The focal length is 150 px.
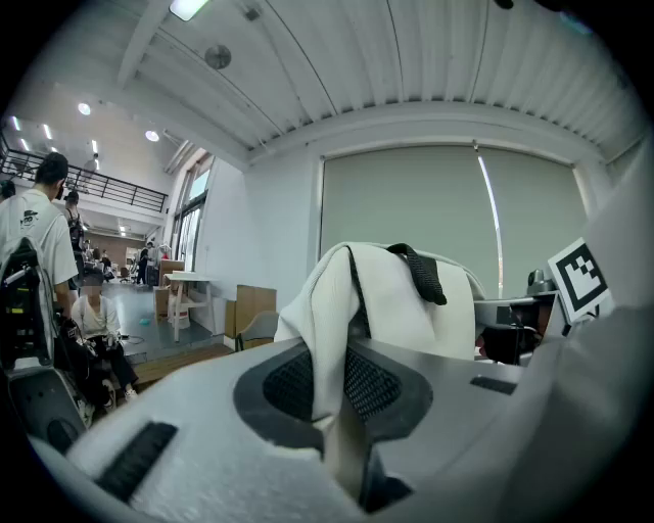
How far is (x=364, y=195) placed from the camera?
4.819ft

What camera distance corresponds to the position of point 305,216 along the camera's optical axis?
1.474 metres

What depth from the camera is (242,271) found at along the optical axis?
1789 millimetres

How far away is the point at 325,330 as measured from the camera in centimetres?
9.0

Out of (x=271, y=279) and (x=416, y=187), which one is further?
(x=271, y=279)

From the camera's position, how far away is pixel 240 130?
4.789ft

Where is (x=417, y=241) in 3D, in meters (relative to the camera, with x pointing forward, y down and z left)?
(1.243, -0.171, -0.789)

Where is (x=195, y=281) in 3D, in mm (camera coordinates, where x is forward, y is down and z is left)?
(2265, 369, 2372)

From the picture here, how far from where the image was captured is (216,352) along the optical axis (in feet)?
4.574

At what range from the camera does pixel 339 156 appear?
160.4 cm

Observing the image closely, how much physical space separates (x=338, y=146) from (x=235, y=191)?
5.416 feet

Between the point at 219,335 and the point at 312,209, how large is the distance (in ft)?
6.479

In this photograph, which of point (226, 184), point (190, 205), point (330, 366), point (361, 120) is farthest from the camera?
point (190, 205)

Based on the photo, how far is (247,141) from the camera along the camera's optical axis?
1674 mm

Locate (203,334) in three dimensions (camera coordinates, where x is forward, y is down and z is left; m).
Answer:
(1.597, 0.973, 1.633)

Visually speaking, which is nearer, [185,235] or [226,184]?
[226,184]

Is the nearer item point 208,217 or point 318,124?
point 318,124

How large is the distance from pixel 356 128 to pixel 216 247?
98.36 inches

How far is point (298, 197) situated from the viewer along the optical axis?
1531 mm

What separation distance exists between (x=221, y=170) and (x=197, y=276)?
7.144 ft

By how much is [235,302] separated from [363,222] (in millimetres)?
1786

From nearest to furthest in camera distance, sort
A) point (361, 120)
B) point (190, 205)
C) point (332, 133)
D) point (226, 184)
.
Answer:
1. point (361, 120)
2. point (332, 133)
3. point (226, 184)
4. point (190, 205)

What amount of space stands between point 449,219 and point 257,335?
6.902ft
